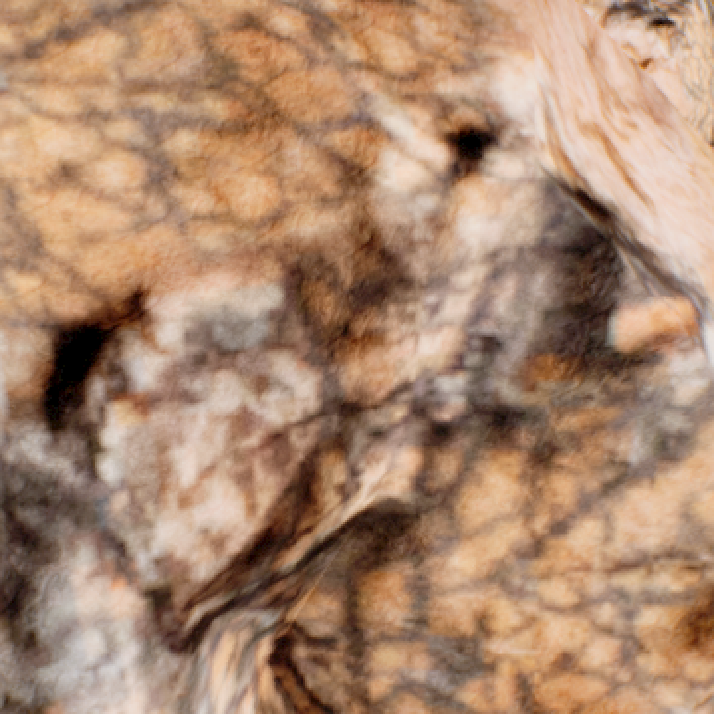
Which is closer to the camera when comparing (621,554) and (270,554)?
(270,554)

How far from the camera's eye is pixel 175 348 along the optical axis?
2524 millimetres

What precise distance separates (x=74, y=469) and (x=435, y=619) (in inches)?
91.1

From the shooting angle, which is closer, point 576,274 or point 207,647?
point 207,647

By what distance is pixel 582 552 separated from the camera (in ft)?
11.8

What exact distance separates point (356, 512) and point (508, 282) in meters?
1.45

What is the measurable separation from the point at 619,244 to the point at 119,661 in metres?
3.01

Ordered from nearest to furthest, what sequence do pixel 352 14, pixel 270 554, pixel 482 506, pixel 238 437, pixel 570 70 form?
pixel 238 437 → pixel 270 554 → pixel 352 14 → pixel 482 506 → pixel 570 70

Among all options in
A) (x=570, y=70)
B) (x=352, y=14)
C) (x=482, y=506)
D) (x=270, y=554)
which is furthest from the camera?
(x=570, y=70)

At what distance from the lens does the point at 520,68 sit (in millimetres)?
3337

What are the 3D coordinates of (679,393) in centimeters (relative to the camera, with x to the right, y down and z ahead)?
(166, 21, 340)

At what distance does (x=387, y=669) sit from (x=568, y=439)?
1.77 meters

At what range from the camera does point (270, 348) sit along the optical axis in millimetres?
2750

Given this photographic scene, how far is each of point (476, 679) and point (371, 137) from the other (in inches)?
120

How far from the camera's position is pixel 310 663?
382 centimetres

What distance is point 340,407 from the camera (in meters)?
3.09

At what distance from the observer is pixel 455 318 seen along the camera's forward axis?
10.6 ft

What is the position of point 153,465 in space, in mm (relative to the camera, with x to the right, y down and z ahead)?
(-841, 453, 2532)

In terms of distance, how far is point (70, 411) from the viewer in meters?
2.32

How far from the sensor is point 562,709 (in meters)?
3.72

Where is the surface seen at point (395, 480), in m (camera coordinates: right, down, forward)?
(0.21, 0.70, 3.48)

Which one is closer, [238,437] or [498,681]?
[238,437]

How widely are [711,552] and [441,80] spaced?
292 centimetres
